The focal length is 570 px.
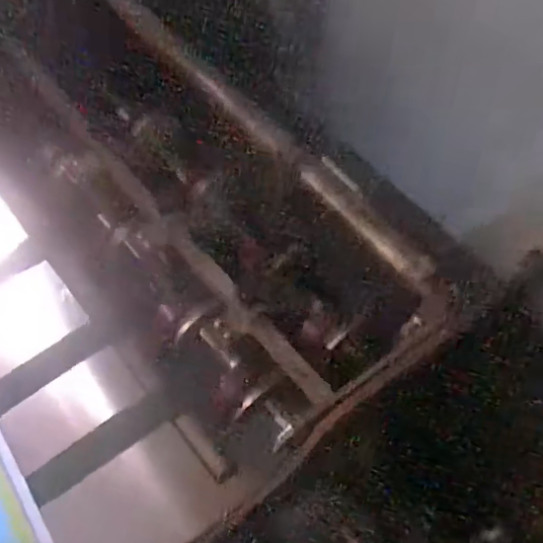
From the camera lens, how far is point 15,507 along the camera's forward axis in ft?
1.34

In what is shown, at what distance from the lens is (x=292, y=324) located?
0.54 metres

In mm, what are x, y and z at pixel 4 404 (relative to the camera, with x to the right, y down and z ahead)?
(-237, 116, 464)

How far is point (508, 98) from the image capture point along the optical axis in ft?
2.94

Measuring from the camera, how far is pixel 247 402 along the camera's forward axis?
1.612ft

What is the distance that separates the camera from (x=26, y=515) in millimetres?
408

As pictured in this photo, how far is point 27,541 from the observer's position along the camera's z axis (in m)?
0.40

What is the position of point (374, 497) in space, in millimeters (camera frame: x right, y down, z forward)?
(96, 214, 538)

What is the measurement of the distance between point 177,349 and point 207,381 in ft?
0.13

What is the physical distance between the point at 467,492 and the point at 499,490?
26 mm

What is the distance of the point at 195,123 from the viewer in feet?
2.04

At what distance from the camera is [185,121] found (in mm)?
627

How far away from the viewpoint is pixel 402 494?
542 mm

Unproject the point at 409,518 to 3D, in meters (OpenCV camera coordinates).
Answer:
(0.127, 0.232, 0.536)
